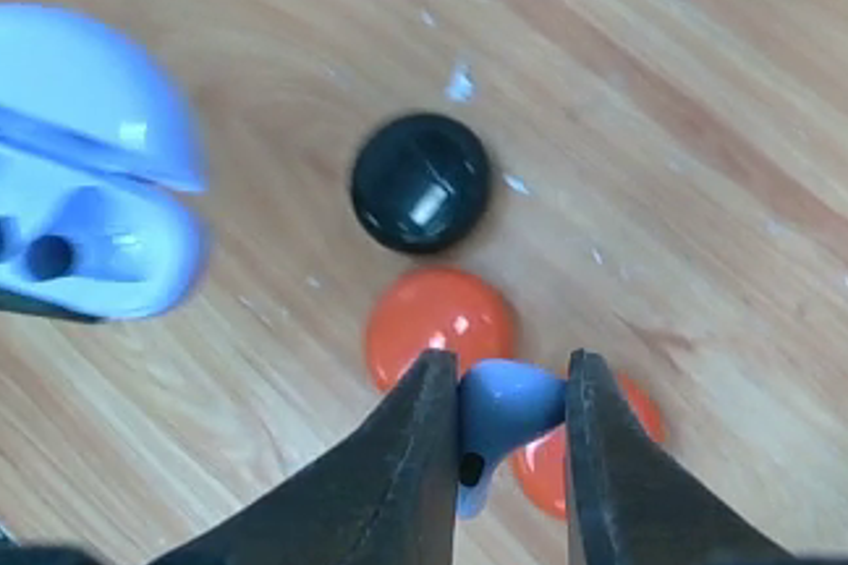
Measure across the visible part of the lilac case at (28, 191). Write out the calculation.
True size: about 4.2 cm
Endpoints: (22, 291), (41, 7)
Size in the image = sqrt((41 - 22)^2 + (291 - 7)^2) = 285 px
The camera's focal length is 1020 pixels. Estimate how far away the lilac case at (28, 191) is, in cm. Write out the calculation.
Depth = focal length * true size / size in the image = 1020 * 4.2 / 285 = 15.0 cm
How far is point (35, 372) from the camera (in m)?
0.365
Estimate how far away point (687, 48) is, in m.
0.354
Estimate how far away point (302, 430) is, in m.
0.348
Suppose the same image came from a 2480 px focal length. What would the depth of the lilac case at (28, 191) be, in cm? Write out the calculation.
Depth = focal length * true size / size in the image = 2480 * 4.2 / 285 = 36.5 cm
